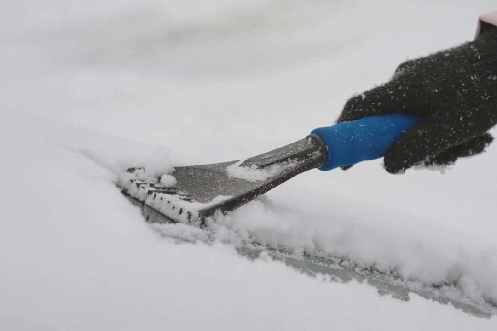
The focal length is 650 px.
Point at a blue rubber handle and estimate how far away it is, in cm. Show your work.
Position in the image: (363, 138)
Edges: (327, 150), (420, 118)
Span in pixels = sqrt((420 - 327)**2 + (150 - 118)**2) = 98 px
Actual span ~ 7.5 cm
Depth = focal length * actual span / span in pixels = 650 * 7.5 / 98 = 49.7 cm
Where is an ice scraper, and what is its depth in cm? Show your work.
Position in the image: (262, 170)
Edges: (140, 201), (420, 118)
Span in pixels = sqrt((420 - 140)**2 + (201 - 118)**2) = 292 px
Actual span ~ 21.3 cm
Depth = focal length * actual span / span in pixels = 650 * 21.3 / 292 = 47.4 cm
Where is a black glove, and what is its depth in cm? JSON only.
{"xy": [447, 100], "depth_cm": 49.3}
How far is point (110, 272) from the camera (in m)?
0.326
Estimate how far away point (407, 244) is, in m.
0.489
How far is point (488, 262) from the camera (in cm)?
49.5
